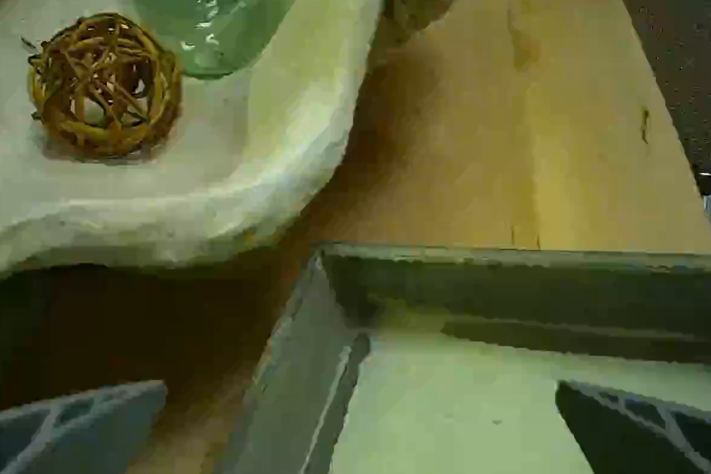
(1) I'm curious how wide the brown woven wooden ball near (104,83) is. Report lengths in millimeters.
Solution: Around 78 mm
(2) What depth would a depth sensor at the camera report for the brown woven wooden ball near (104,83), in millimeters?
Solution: Around 289 mm
